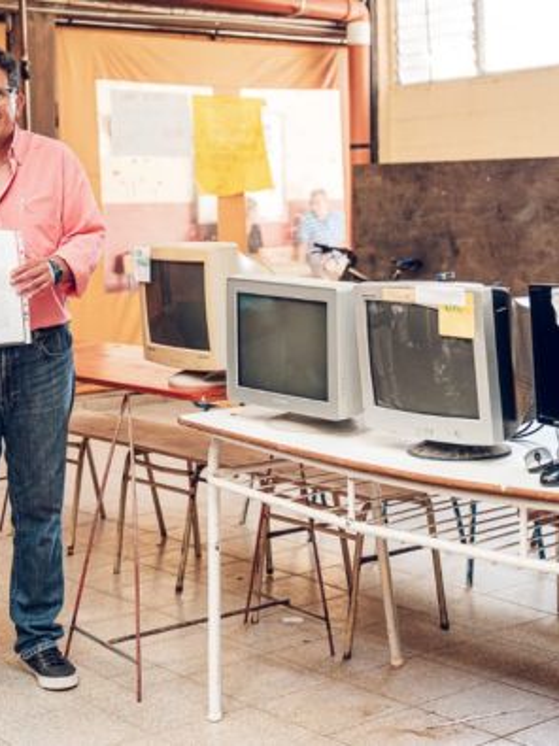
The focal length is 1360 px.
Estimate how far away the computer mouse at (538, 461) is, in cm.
288.7
